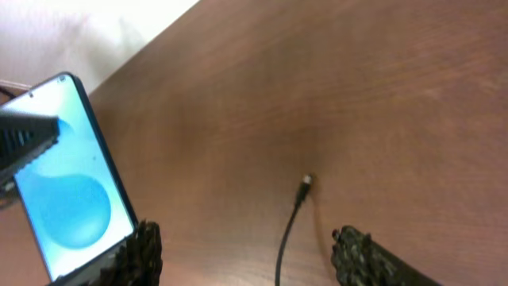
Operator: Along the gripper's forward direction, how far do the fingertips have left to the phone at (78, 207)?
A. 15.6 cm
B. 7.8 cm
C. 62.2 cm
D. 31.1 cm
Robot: B
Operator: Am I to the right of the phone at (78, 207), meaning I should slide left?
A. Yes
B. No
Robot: A
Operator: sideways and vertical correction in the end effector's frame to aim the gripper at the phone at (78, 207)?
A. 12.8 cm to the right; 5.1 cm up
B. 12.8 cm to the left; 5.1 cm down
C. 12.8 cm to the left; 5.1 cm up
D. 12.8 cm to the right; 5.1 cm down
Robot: B
